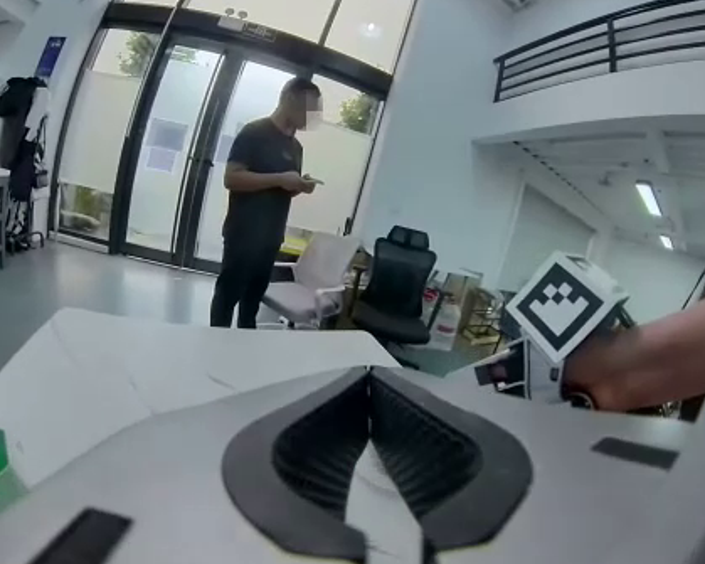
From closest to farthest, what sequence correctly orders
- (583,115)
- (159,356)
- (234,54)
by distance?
(159,356) < (583,115) < (234,54)

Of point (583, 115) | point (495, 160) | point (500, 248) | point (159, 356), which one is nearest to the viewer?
point (159, 356)

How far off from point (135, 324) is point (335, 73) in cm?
299.5

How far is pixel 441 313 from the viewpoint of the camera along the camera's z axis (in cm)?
236.4

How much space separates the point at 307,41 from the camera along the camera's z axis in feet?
6.479

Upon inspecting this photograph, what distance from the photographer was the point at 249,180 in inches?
42.49

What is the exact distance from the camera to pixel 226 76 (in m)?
1.954

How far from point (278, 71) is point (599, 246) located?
22.794ft

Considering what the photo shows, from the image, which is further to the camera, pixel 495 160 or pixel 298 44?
pixel 495 160

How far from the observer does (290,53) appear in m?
1.994

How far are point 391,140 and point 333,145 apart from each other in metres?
0.643

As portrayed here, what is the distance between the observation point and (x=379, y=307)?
74.41 inches

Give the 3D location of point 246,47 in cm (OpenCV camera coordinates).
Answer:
(-115.0, -235.7, 186.2)

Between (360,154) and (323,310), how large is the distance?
193.6 cm

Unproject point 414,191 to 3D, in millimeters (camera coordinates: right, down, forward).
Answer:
(708, -1028, 2704)

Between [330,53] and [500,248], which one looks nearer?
[330,53]

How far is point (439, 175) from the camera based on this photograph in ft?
8.927

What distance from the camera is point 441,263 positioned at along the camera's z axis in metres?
3.120

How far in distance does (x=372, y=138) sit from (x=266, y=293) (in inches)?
84.74

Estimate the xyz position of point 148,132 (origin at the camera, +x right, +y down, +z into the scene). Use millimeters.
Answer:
(-2123, -1442, 1934)

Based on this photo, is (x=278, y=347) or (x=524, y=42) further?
(x=524, y=42)

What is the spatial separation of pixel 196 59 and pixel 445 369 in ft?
12.849

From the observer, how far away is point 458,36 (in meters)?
2.136
